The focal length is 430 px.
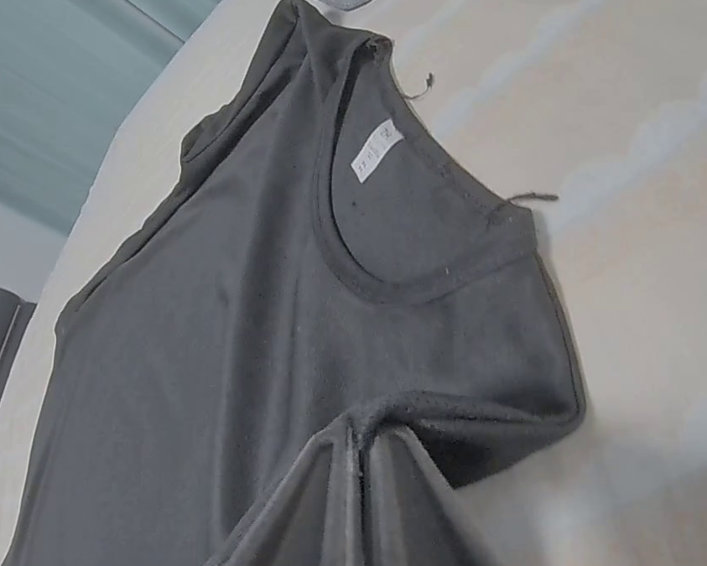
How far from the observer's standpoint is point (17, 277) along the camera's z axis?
211.2 centimetres

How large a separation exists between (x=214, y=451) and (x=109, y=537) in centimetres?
13.4

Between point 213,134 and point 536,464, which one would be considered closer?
point 536,464

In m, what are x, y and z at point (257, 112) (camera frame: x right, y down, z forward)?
(-0.081, -0.140, 0.338)

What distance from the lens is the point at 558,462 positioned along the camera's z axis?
0.11 m

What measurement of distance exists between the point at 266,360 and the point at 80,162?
228.0 centimetres

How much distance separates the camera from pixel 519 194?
0.14 meters

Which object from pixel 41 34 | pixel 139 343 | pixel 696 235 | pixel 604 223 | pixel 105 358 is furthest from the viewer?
pixel 41 34

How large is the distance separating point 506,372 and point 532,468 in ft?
0.09

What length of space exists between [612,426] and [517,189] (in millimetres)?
83

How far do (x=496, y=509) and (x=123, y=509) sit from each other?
24.1 cm

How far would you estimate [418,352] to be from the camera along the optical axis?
0.14 metres

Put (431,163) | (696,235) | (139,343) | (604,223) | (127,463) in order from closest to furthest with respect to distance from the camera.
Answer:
(696,235), (604,223), (431,163), (127,463), (139,343)

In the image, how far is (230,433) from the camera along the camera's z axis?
19.1 cm

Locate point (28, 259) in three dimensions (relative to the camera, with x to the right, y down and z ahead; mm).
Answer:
(-1895, -70, 2188)

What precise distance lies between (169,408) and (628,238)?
250 millimetres

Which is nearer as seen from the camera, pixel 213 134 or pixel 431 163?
pixel 431 163

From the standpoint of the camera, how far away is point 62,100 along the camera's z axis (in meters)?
1.64

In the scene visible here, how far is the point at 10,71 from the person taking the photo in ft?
4.91

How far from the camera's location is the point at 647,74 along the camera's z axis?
12.0cm

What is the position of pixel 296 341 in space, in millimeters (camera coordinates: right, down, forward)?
(-25, 26, 191)

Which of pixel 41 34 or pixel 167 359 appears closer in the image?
pixel 167 359

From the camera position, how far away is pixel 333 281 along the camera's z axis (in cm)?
19.2
